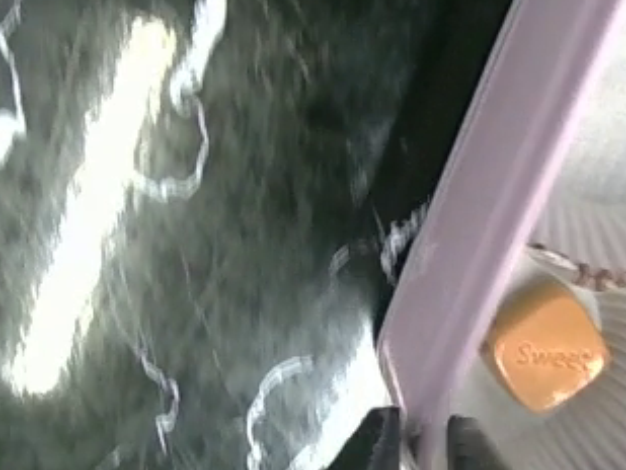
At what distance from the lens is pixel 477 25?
0.581 ft

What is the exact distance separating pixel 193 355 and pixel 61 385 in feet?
0.106

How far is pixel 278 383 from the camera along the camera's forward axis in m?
0.199

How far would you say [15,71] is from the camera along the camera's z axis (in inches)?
7.07

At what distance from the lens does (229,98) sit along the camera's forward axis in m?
0.181

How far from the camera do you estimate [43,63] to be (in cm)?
17.9

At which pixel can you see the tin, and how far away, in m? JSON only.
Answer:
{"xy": [537, 112], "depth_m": 0.132}

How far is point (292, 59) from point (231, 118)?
0.061 feet

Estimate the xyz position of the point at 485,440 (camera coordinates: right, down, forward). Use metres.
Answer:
(0.026, 0.032, 0.118)

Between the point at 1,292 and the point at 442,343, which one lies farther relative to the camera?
the point at 1,292

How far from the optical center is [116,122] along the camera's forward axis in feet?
0.598

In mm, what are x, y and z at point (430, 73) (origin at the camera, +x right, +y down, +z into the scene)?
(27, -36, 180)

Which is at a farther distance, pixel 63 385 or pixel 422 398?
pixel 63 385

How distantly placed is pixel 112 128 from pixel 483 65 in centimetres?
8.2

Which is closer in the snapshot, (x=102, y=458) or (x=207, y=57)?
(x=207, y=57)

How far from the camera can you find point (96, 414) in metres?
0.200

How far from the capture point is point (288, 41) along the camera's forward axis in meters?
0.178

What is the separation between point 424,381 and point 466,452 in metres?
0.034
